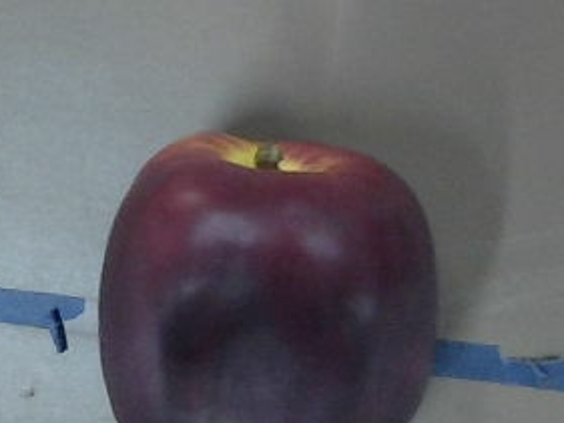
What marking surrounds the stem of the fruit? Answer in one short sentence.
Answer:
A yellow patch with reddish streaks surrounds the stem.
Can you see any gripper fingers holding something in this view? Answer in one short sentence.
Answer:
No gripper fingers are visible, so nothing can be seen being held.
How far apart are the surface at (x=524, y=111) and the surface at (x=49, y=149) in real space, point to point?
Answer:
12.2 cm
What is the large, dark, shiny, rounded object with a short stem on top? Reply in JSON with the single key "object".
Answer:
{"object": "apple"}
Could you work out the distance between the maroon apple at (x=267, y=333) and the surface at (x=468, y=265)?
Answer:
7.6 cm
